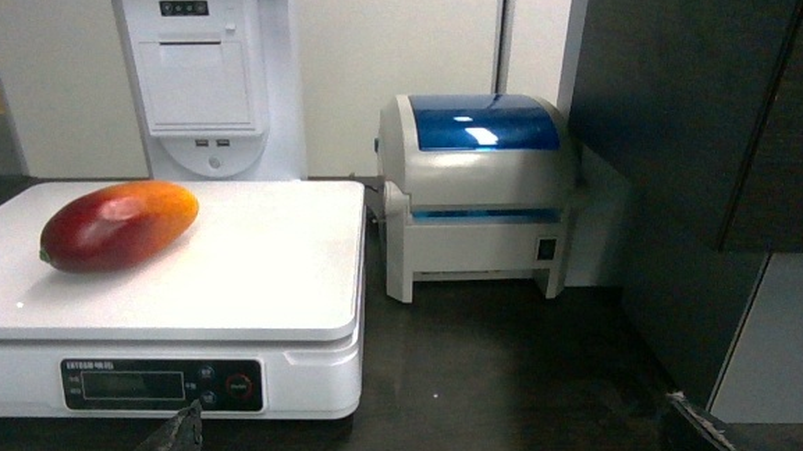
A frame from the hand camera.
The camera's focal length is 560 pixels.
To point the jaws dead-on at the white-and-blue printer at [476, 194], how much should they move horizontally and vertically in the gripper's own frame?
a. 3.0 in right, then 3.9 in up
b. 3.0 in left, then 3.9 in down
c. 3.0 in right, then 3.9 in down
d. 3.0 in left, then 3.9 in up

c

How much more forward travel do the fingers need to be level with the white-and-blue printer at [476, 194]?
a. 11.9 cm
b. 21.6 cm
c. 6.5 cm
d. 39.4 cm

d

